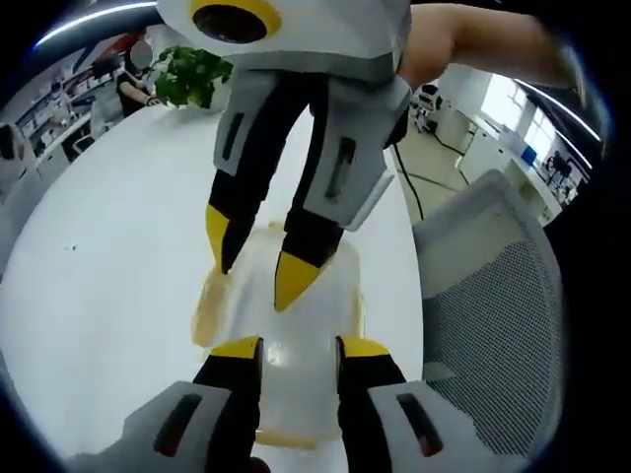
**How distant is the yellow latch at (210,305) from the spot at (443,333) (mm)?**
About 295 millimeters.

**Pick the nearer of the yellow latch at (210,305) and the spot at (452,171).**
It looks like the yellow latch at (210,305) is nearer.

**In the actual world, the spot at (328,172) is how far from the spot at (195,124) (mm)?**
Estimated: 623 millimeters.

